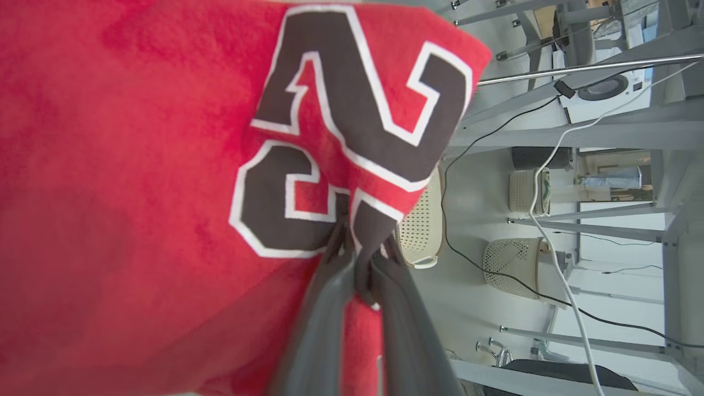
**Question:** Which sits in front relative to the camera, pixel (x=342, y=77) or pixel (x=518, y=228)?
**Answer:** Pixel (x=342, y=77)

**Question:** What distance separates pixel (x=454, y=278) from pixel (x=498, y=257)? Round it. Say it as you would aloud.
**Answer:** Thirty-five centimetres

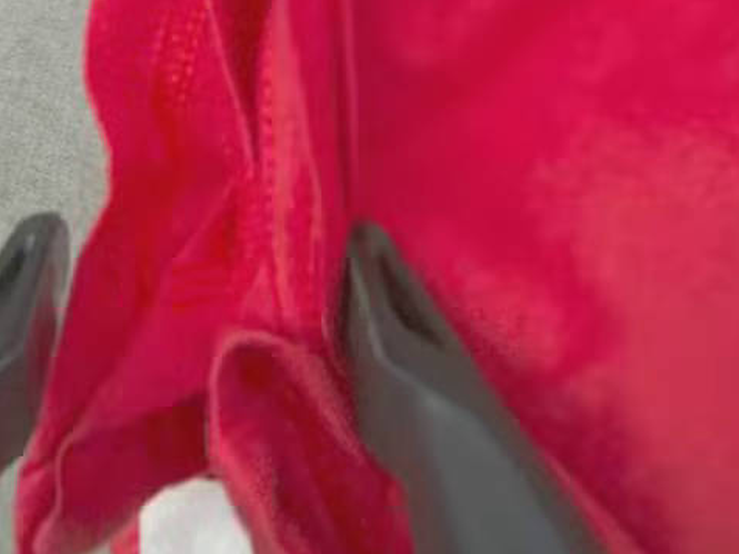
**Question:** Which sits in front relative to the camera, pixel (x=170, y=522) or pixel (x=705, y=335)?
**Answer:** Pixel (x=705, y=335)

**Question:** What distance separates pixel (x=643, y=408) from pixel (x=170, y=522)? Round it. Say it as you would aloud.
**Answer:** Nine centimetres

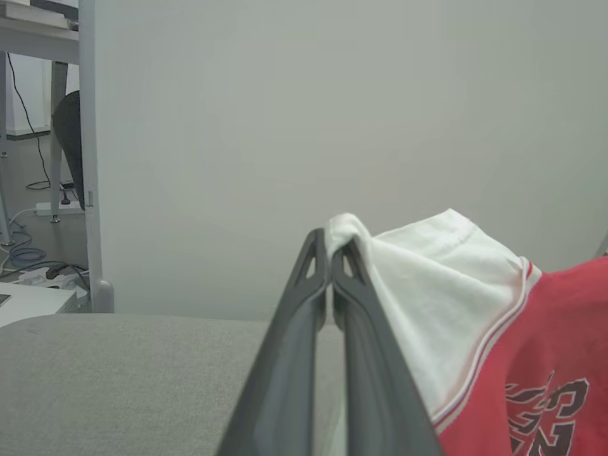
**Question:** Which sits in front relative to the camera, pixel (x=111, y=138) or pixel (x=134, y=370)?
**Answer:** Pixel (x=134, y=370)

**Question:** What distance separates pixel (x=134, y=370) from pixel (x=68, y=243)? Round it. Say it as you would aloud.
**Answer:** One hundred seventeen centimetres

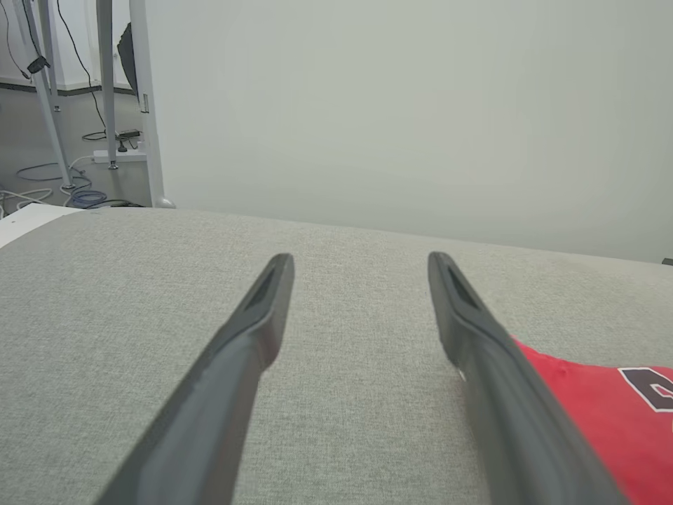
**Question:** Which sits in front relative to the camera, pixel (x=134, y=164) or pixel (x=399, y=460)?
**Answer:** Pixel (x=399, y=460)

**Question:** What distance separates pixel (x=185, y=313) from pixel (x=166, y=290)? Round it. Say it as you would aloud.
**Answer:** Four centimetres

